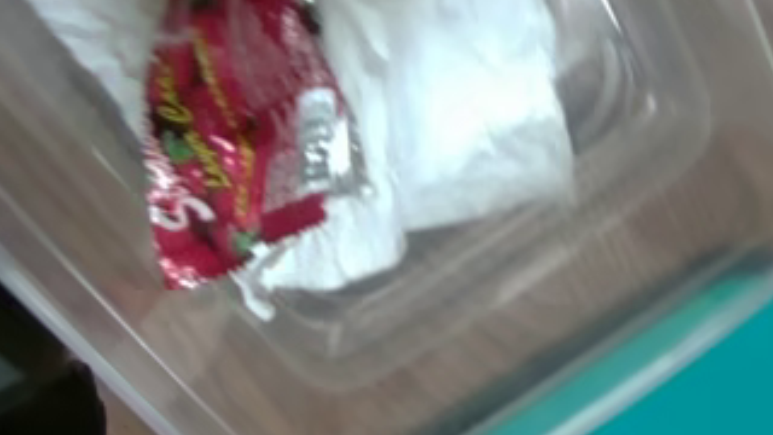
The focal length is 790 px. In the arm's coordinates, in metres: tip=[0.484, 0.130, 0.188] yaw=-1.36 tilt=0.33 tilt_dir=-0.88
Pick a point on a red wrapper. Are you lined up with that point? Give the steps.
Red wrapper: at (245, 100)
Where the gripper would land: (331, 98)
Error right in the image ≈ -0.024 m
Error up in the image ≈ 0.004 m
Image right, in the arm's axes = (cos(yaw), sin(yaw)) = (cos(-1.36), sin(-1.36)) = (0.209, -0.978)
Image up, in the arm's axes = (-sin(yaw), cos(yaw)) = (0.978, 0.209)
Move = error right × image right + error up × image up = -0.024 × (0.209, -0.978) + 0.004 × (0.978, 0.209) = (-0.001, 0.024) m
Goal = tip + move = (0.484, 0.130) + (-0.001, 0.024) = (0.483, 0.154) m
Length of the move = √((-0.001)² + 0.024²) = 0.024 m
Lined up (within 0.02 m)? 0.024 ≥ 0.02, so no
